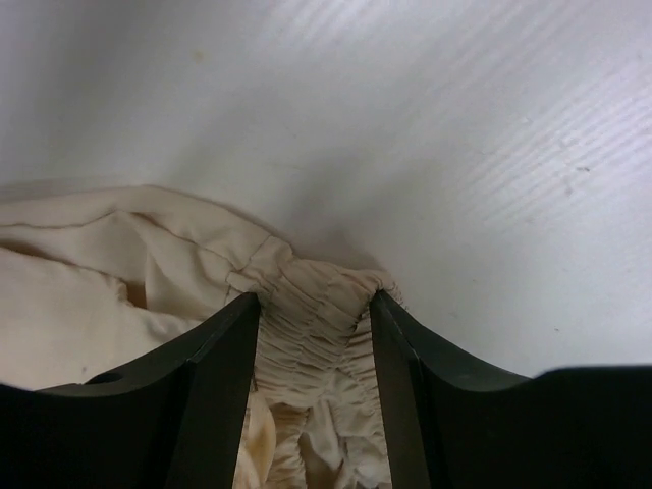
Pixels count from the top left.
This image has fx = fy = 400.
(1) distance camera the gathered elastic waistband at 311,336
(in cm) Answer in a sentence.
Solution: I'd estimate 15.5 centimeters.
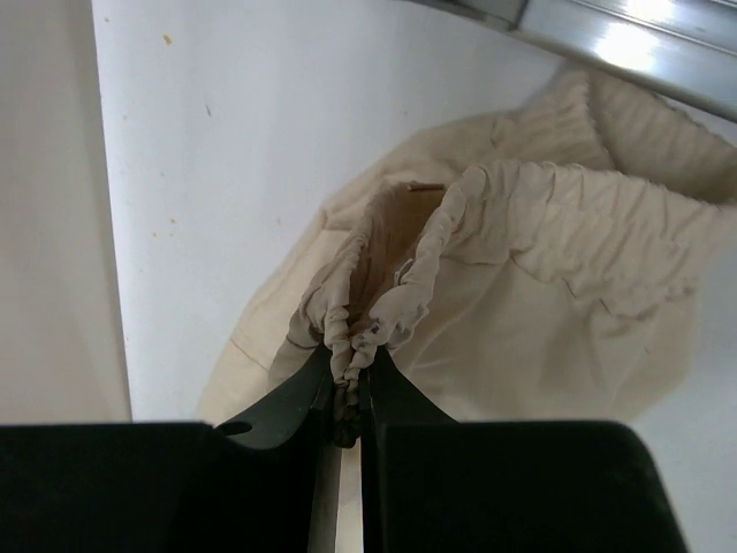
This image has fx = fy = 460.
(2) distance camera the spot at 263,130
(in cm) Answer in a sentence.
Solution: I'd estimate 28.5 centimeters.
